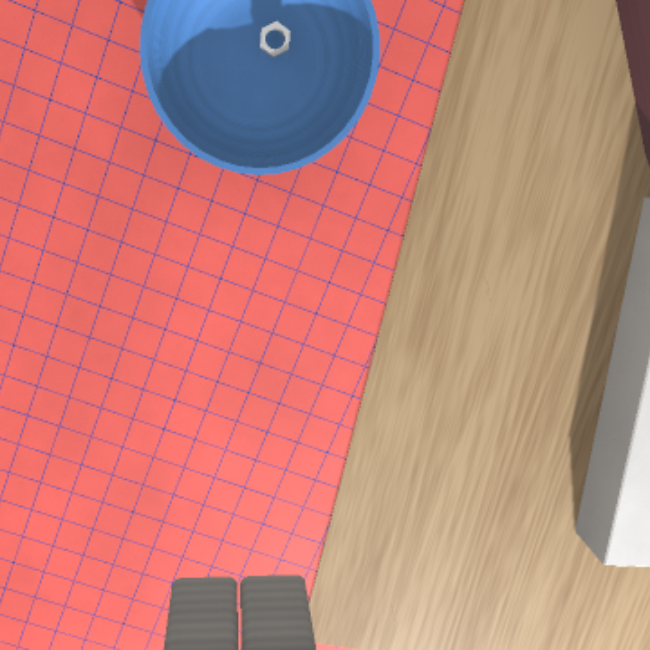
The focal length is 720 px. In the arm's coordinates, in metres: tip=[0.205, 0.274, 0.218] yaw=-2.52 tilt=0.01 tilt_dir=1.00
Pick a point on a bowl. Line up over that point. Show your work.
Bowl: pixel (253, 87)
Spot straight below the gripper: (236, 277)
Offset right in the picture: about 0.009 m
Offset up in the picture: about 0.090 m
Picture right, in the arm's axes = (cos(yaw), sin(yaw)) = (cos(-2.52), sin(-2.52)) = (-0.813, -0.582)
Picture up, in the arm's axes = (-sin(yaw), cos(yaw)) = (0.582, -0.813)
Move = offset right * picture right + offset up * picture up = 0.009 * (-0.813, -0.582) + 0.090 * (0.582, -0.813) = (0.045, -0.078) m
New position = tip + move = (0.205, 0.274) + (0.045, -0.078) = (0.250, 0.196) m
Length of the move = sqrt(0.045^2 + (-0.078)^2) = 0.090 m
Lined up before the move (within 0.02 m)? 0.090 >= 0.02, so no
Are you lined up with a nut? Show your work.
Nut: pixel (275, 27)
Spot straight below the gripper: (236, 277)
Offset right in the picture: about 0.018 m
Offset up in the picture: about 0.115 m
Picture right, in the arm's axes = (cos(yaw), sin(yaw)) = (cos(-2.52), sin(-2.52)) = (-0.813, -0.582)
Picture up, in the arm's axes = (-sin(yaw), cos(yaw)) = (0.582, -0.813)
Move = offset right * picture right + offset up * picture up = 0.018 * (-0.813, -0.582) + 0.115 * (0.582, -0.813) = (0.052, -0.104) m
New position = tip + move = (0.205, 0.274) + (0.052, -0.104) = (0.257, 0.170) m
Length of the move = sqrt(0.052^2 + (-0.104)^2) = 0.116 m
Lined up (within 0.02 m)? 0.116 >= 0.02, so no
